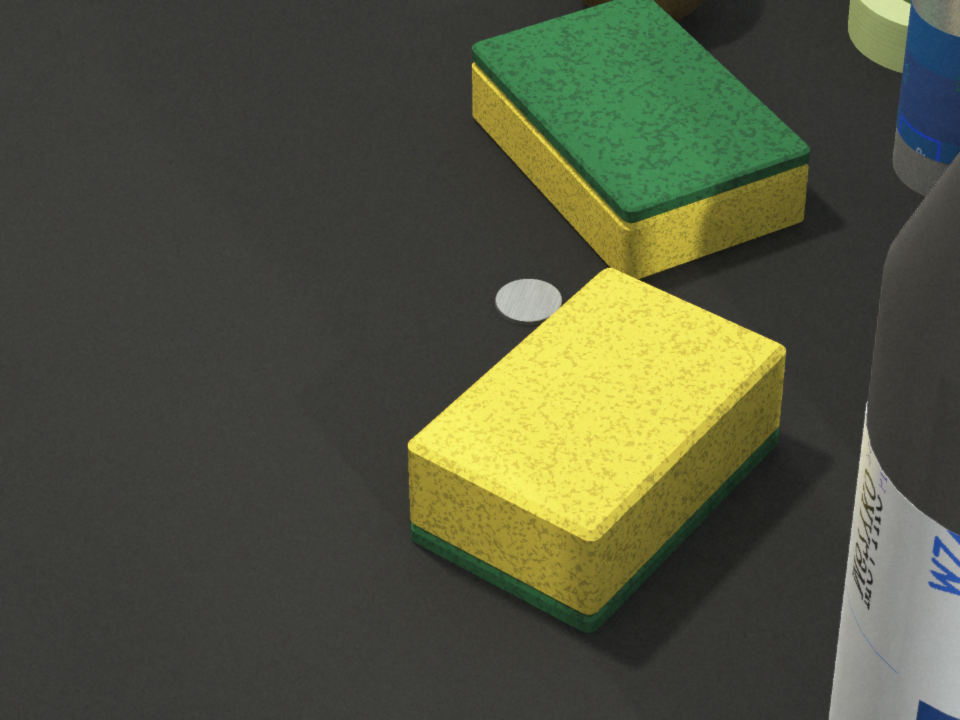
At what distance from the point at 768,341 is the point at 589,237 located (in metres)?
0.10

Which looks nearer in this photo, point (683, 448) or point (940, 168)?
point (683, 448)

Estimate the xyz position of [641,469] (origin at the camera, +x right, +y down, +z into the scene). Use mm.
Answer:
(42, 29, 675)

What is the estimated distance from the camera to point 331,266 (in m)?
0.80

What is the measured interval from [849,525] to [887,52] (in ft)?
0.74

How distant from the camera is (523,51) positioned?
83.6 cm

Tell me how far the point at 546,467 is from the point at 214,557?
98 millimetres

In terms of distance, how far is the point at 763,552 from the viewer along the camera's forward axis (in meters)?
0.70

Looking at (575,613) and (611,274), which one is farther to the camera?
(611,274)

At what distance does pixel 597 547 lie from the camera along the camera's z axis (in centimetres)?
66.0

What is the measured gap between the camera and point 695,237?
2.599ft

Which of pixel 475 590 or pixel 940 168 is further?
pixel 940 168

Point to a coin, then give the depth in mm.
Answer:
[528,301], 783 mm

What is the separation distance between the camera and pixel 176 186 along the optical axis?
0.83 meters

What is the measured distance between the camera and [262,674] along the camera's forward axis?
2.204 ft

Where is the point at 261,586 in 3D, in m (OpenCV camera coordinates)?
(-0.059, 0.061, 0.696)

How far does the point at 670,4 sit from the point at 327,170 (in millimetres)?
133

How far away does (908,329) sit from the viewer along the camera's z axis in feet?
1.59
